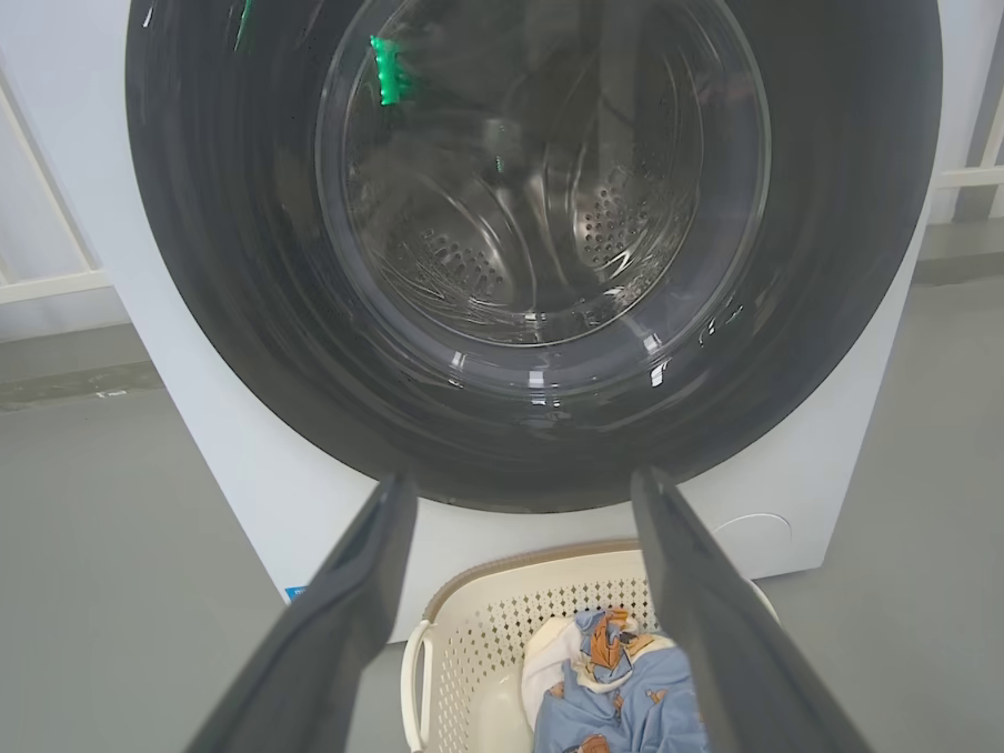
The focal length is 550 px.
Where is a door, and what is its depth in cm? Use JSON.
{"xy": [827, 332], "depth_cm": 38.8}
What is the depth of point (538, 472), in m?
0.436
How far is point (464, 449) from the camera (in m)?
0.422
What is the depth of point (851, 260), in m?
0.362
